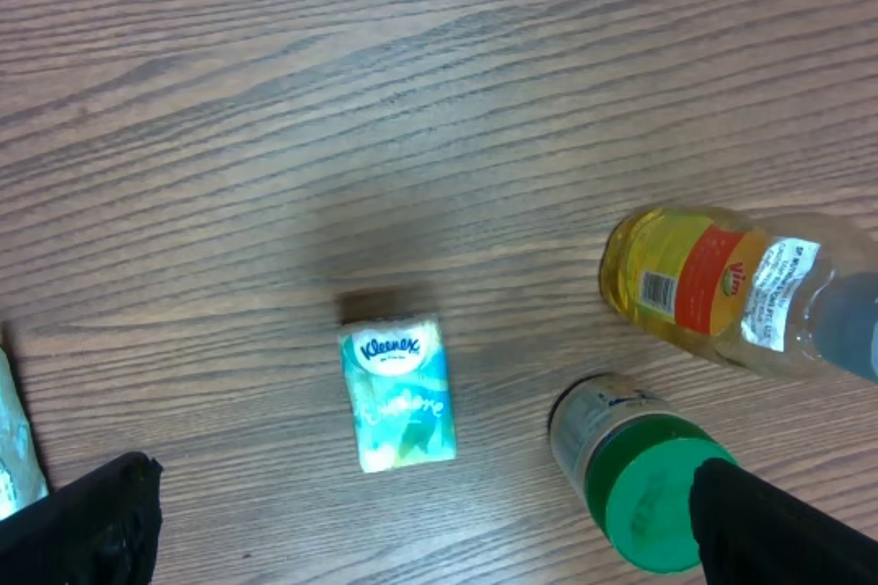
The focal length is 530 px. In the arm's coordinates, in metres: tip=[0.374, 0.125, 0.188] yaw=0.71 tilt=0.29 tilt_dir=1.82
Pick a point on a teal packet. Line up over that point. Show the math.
Teal packet: pixel (395, 354)
Where the gripper would land: (393, 293)
Gap right in the image ≈ 0.000 m
Gap up in the image ≈ -0.026 m
Image right, in the arm's axes = (cos(yaw), sin(yaw)) = (cos(0.71), sin(0.71)) = (0.758, 0.652)
Image up, in the arm's axes = (-sin(yaw), cos(yaw)) = (-0.652, 0.758)
Move = gap right * image right + gap up * image up = 0.000 * (0.758, 0.652) + (-0.026) * (-0.652, 0.758) = (0.017, -0.020) m
Target = tip + move = (0.374, 0.125) + (0.017, -0.020) = (0.391, 0.105) m
Length of the move = sqrt(0.017^2 + (-0.020)^2) = 0.026 m
Lined up before moving (within 0.02 m)? 0.026 >= 0.02, so no
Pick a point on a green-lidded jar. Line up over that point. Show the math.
Green-lidded jar: pixel (629, 448)
Where the gripper would land: (393, 293)
Gap right in the image ≈ 0.098 m
Gap up in the image ≈ -0.056 m
Image right, in the arm's axes = (cos(yaw), sin(yaw)) = (cos(0.71), sin(0.71)) = (0.758, 0.652)
Image up, in the arm's axes = (-sin(yaw), cos(yaw)) = (-0.652, 0.758)
Move = gap right * image right + gap up * image up = 0.098 * (0.758, 0.652) + (-0.056) * (-0.652, 0.758) = (0.111, 0.021) m
Target = tip + move = (0.374, 0.125) + (0.111, 0.021) = (0.485, 0.146) m
Length of the move = sqrt(0.111^2 + 0.021^2) = 0.113 m
Lined up before moving (within 0.02 m)? 0.113 >= 0.02, so no
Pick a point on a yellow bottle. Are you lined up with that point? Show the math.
Yellow bottle: pixel (774, 292)
Where the gripper would land: (393, 293)
Gap right in the image ≈ 0.117 m
Gap up in the image ≈ 0.021 m
Image right, in the arm's axes = (cos(yaw), sin(yaw)) = (cos(0.71), sin(0.71)) = (0.758, 0.652)
Image up, in the arm's axes = (-sin(yaw), cos(yaw)) = (-0.652, 0.758)
Move = gap right * image right + gap up * image up = 0.117 * (0.758, 0.652) + 0.021 * (-0.652, 0.758) = (0.075, 0.092) m
Target = tip + move = (0.374, 0.125) + (0.075, 0.092) = (0.449, 0.217) m
Length of the move = sqrt(0.075^2 + 0.092^2) = 0.119 m
Lined up (within 0.02 m)? 0.119 >= 0.02, so no
